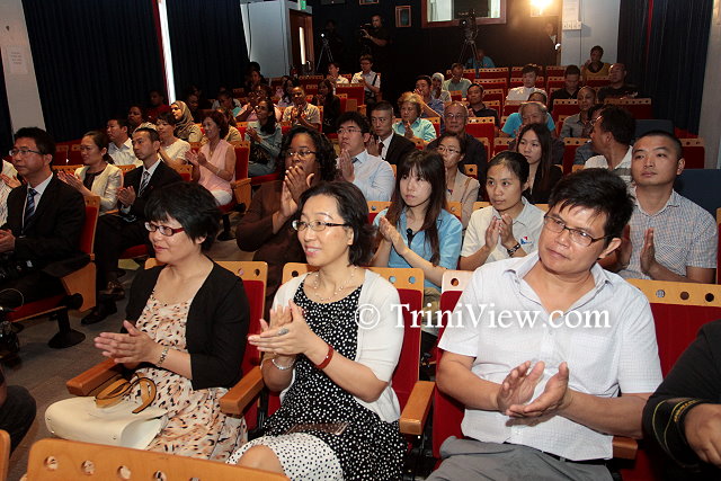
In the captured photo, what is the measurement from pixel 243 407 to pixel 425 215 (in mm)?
1333

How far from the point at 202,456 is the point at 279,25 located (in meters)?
13.5

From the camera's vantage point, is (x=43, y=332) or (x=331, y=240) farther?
(x=43, y=332)

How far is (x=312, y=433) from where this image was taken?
1.71 metres

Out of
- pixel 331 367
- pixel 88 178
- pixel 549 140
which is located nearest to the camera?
pixel 331 367

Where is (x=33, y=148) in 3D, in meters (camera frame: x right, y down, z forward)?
(-2.05, -0.58, 3.65)

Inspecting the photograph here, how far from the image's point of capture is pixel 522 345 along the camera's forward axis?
1.64m

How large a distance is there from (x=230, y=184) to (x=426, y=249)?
10.2 feet

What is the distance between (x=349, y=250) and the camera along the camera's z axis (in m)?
1.96

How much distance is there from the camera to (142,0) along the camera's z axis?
33.1 ft

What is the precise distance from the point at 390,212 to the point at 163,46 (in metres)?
9.55

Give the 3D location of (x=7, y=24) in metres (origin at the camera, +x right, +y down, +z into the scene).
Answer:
(-4.41, -2.70, 7.29)

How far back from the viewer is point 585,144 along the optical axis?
15.1ft

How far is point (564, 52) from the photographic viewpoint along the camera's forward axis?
12.4 metres

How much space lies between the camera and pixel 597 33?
39.9ft

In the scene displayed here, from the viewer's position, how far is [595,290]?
1.62 m

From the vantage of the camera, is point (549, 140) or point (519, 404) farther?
point (549, 140)

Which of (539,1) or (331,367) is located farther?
(539,1)

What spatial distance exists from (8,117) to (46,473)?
7.37m

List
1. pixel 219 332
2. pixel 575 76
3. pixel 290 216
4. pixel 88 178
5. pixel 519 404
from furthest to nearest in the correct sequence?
pixel 575 76 → pixel 88 178 → pixel 290 216 → pixel 219 332 → pixel 519 404

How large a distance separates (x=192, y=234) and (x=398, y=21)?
13595mm

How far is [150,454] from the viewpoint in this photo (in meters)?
1.18

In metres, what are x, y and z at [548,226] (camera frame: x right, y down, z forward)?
(0.53, -0.04, 1.65)
